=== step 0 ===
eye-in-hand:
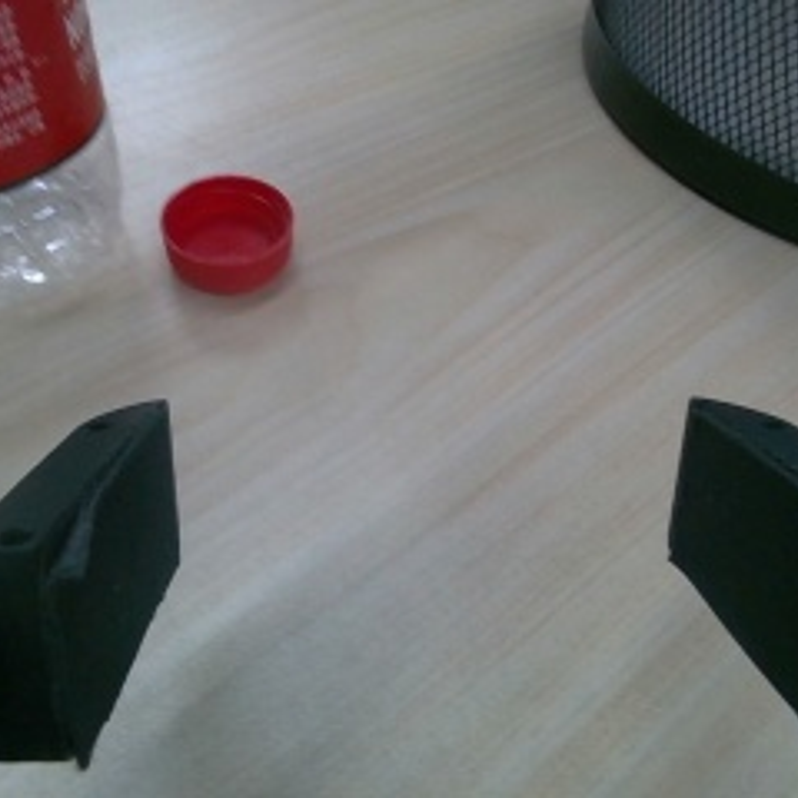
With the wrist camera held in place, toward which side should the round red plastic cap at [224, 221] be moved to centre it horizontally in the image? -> right
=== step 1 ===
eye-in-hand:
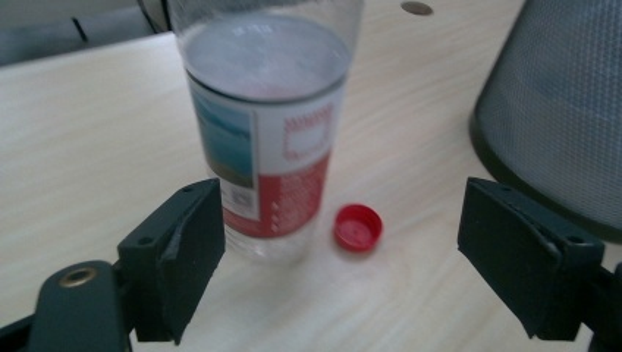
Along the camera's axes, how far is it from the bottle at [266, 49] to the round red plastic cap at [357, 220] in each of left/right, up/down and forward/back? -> right by 0.046 meters, then down by 0.072 meters, then forward by 0.121 meters
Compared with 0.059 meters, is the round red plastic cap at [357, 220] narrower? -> yep
